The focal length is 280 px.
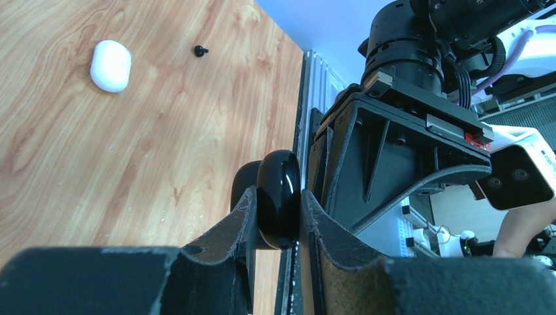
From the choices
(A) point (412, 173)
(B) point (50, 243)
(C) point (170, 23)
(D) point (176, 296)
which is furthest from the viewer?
(C) point (170, 23)

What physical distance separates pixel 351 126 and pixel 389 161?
3.5 cm

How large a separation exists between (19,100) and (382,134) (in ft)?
1.11

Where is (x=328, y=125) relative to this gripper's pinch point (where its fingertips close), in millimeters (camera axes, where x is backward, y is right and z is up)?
(-38, 31, 41)

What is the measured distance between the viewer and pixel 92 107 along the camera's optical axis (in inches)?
12.71

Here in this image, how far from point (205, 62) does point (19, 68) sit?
0.810 feet

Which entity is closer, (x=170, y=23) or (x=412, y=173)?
(x=412, y=173)

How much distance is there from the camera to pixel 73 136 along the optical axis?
30.0cm

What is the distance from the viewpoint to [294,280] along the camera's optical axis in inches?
18.87

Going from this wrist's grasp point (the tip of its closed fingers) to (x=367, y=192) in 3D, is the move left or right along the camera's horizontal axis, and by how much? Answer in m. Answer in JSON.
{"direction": "right", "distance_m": 0.048}

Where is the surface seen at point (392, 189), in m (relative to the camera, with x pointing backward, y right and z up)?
(-0.162, 0.063, -0.017)

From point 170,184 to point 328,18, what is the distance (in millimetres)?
589

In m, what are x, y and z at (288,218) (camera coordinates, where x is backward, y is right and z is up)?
(-0.136, 0.003, -0.028)

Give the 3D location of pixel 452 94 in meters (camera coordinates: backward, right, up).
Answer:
(-0.223, 0.134, 0.052)

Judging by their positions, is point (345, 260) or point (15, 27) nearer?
point (345, 260)

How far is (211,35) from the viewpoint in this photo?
0.51 meters

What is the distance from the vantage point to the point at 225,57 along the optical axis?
1.704ft

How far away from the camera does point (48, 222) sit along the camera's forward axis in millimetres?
264

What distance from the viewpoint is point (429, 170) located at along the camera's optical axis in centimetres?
16.8

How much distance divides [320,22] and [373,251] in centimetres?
76.1

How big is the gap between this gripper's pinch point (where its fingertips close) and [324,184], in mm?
25

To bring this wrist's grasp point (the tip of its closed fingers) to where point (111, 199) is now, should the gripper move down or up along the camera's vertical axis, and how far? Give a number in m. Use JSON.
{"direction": "down", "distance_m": 0.026}

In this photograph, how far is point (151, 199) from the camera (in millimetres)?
343

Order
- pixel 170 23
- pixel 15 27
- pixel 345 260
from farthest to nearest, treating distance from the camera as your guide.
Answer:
1. pixel 170 23
2. pixel 15 27
3. pixel 345 260

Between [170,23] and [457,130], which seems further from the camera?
[170,23]

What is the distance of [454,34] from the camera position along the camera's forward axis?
0.19 metres

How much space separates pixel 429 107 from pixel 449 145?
0.03 meters
